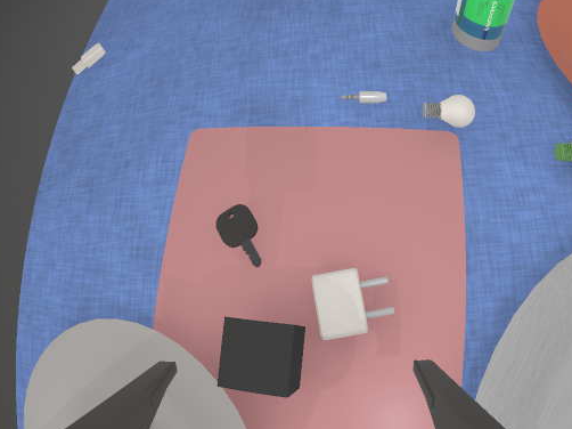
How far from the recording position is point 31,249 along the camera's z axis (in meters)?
0.30

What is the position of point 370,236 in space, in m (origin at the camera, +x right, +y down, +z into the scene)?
(0.056, 0.015, 0.237)

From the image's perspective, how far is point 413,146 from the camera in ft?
0.83

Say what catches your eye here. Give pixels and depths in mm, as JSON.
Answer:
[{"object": "bulb", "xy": [451, 111], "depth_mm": 234}, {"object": "block", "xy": [261, 357], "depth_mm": 187}, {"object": "key", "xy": [239, 231], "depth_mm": 253}, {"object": "plate", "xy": [181, 420], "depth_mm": 216}, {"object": "plug", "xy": [343, 304], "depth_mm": 205}]

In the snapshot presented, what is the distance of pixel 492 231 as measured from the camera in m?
0.22

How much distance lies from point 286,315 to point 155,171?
0.16 metres

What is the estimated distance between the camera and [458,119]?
0.23 m

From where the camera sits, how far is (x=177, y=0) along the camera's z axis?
370 mm

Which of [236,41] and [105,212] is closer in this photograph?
[105,212]

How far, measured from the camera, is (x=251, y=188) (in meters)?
0.27

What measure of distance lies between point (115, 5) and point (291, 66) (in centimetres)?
29.7

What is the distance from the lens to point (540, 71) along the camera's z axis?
0.25 m

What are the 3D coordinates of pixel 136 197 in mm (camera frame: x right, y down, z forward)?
(-124, -13, 286)

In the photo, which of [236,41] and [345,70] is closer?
[345,70]

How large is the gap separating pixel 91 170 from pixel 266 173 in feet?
0.56

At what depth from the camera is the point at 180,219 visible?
269 millimetres

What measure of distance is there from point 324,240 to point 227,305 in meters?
0.08
